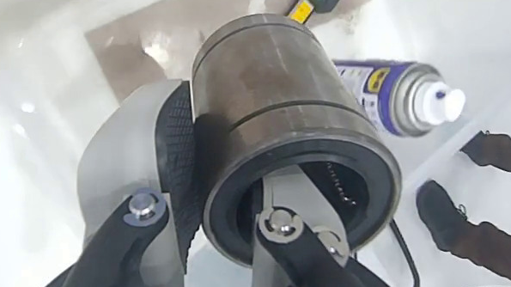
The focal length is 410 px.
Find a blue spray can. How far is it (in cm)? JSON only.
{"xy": [383, 94], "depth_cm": 22.7}
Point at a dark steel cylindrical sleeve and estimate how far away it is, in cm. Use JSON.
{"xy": [272, 90], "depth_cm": 11.8}
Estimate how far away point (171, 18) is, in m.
0.268
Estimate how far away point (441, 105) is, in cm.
21.0
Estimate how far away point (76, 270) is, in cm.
8.2
